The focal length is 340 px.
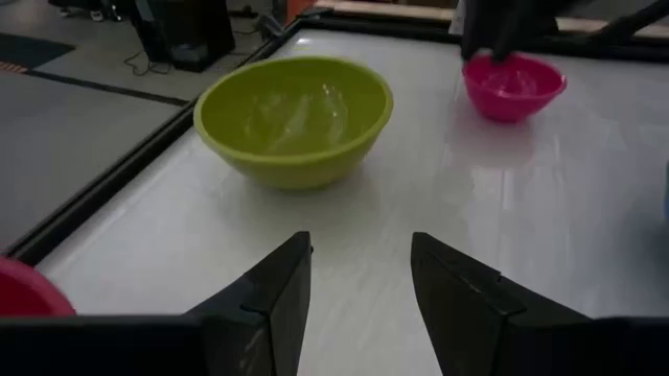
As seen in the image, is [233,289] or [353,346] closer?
[233,289]

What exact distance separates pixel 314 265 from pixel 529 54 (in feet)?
1.71

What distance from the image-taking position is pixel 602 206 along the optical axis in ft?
1.07

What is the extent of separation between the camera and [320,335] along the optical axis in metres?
0.25

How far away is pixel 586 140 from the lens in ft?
1.30

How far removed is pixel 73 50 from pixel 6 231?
6.596 ft

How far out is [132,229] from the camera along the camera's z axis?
0.32 meters

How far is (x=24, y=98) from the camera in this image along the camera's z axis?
87.20 inches

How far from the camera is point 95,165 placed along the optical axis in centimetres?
171.9

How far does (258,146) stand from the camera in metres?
0.37

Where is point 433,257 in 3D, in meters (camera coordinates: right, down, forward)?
(0.025, 0.017, 0.088)

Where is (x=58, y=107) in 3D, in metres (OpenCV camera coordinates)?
(-1.783, -0.540, 2.137)

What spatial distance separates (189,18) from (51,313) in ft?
8.41

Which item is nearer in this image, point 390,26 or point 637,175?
point 637,175

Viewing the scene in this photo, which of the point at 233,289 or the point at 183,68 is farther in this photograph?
the point at 183,68

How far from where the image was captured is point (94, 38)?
9.564 ft

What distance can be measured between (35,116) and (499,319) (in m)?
2.80

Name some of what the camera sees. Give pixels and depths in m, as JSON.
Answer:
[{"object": "yellow-green bowl", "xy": [293, 119], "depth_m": 0.386}]
